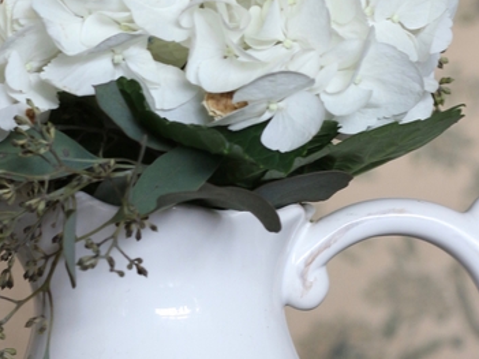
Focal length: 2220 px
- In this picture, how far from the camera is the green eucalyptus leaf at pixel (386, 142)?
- roughly 87.8 centimetres
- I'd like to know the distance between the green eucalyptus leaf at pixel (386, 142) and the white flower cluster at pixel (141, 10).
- roughly 12.0 centimetres
